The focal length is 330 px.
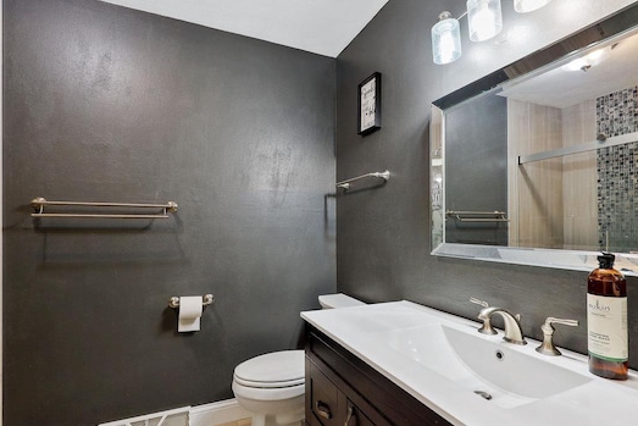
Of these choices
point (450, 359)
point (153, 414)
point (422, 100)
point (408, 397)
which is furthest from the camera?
point (153, 414)

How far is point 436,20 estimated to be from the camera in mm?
1433

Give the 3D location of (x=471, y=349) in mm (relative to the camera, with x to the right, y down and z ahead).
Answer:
(483, 434, 1038)

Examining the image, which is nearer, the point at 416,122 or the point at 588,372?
the point at 588,372

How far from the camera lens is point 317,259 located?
7.32 feet

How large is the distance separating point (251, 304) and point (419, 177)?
1260 millimetres

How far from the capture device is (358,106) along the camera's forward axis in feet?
6.67

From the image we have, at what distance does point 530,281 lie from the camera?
1026 mm

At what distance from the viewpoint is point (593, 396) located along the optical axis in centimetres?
66

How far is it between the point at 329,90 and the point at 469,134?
1297 mm

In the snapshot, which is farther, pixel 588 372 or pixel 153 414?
pixel 153 414

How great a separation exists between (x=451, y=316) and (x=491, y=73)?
90cm

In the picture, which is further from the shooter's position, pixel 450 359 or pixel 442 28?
pixel 442 28

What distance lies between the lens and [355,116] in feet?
6.86

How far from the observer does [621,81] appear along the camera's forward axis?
0.84 meters

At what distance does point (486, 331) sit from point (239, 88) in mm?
1865

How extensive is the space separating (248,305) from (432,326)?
4.03ft

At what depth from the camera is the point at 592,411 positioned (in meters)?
0.59

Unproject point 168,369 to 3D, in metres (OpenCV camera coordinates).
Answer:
(-0.86, 0.89, 1.86)

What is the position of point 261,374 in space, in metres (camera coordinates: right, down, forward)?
(-0.28, 0.80, 1.62)

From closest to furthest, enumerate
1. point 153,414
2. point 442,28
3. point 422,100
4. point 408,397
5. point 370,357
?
point 408,397
point 370,357
point 442,28
point 422,100
point 153,414

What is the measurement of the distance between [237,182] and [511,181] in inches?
58.5

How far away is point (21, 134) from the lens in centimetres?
164
